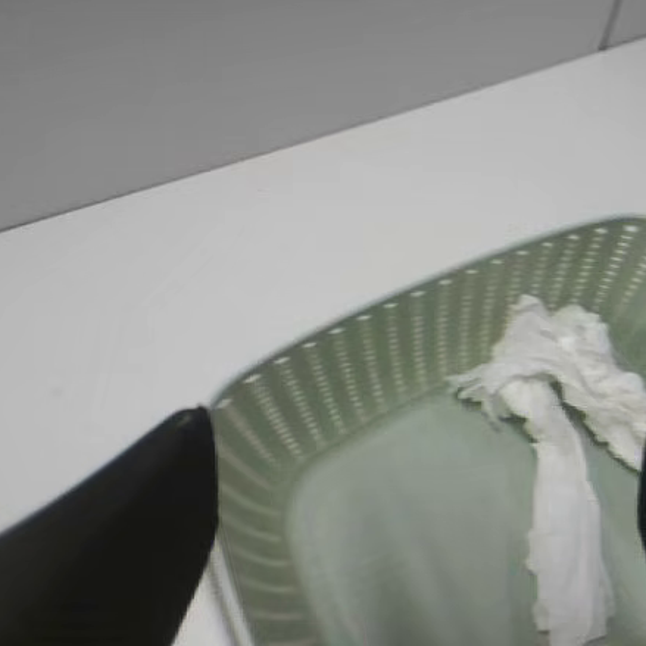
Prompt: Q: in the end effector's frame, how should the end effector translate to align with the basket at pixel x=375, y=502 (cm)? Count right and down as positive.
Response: [-2.0, 12.9]

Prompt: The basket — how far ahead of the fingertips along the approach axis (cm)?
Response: 15.5

